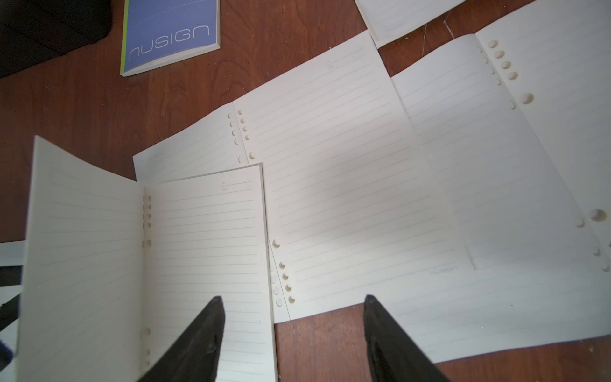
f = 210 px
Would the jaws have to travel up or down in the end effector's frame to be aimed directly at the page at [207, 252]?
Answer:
down
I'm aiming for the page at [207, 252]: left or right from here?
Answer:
left
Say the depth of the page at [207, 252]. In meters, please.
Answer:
0.217 m
